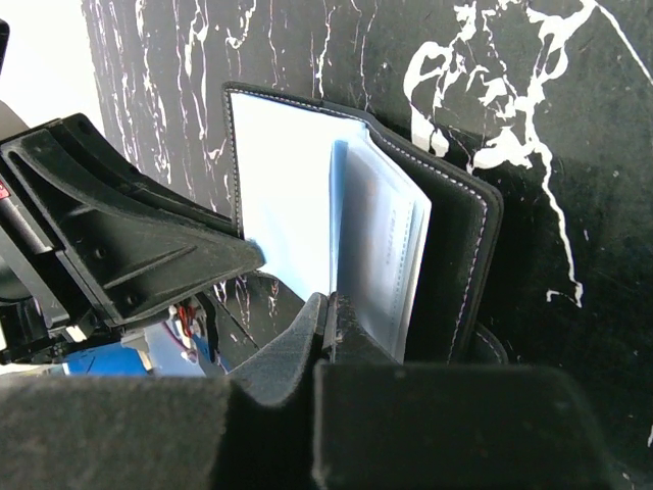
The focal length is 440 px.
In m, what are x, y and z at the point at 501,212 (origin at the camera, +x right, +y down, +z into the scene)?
(0.047, -0.009, 0.116)

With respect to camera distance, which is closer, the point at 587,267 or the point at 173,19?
the point at 587,267

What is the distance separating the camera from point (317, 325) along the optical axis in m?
0.110

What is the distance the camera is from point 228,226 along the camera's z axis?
24.4 cm

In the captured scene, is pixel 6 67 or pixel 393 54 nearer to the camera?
pixel 393 54

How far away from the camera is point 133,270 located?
0.228 m

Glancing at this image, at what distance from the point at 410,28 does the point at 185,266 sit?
16.0 centimetres

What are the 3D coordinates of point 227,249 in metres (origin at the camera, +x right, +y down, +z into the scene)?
(-0.051, 0.002, 0.231)

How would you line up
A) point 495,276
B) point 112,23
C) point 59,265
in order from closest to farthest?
point 495,276 < point 59,265 < point 112,23

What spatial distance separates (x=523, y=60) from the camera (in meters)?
0.112

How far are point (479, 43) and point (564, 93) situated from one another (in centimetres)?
3.0

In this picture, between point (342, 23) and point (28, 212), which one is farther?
point (28, 212)

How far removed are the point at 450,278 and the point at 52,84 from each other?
672 mm

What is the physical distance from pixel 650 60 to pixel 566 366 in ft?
0.267

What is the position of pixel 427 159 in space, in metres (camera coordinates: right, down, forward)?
(0.029, -0.024, 0.124)

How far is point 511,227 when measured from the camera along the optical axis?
12.7 cm

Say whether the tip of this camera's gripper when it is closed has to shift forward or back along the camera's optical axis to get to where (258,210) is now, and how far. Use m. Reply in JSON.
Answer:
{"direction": "forward", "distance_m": 0.065}

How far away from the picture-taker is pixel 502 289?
13.5 centimetres

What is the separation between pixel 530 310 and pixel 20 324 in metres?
0.415

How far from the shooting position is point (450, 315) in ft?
0.427

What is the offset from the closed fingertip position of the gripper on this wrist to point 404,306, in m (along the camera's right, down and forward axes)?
(0.023, 0.000, -0.015)

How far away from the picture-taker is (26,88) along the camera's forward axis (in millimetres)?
600

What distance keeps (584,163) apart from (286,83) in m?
0.144

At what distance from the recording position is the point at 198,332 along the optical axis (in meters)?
0.436

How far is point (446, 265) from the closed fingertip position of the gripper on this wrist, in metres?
0.043

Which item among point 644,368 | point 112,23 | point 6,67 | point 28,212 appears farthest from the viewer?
point 6,67

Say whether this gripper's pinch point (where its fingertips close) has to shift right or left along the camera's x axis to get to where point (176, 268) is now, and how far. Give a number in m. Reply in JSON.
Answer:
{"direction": "left", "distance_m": 0.079}
